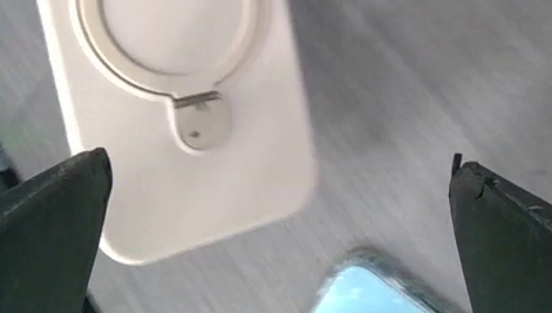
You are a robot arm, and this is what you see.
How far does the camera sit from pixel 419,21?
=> 20.9 centimeters, roughly.
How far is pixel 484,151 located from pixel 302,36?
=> Roughly 8.3 centimeters.
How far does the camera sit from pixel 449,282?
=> Somewhere near 22.5 centimeters.
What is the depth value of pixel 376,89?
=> About 22.4 centimeters.
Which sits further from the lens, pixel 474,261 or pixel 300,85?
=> The more distant is pixel 300,85.
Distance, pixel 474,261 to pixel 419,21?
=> 10.6 centimeters
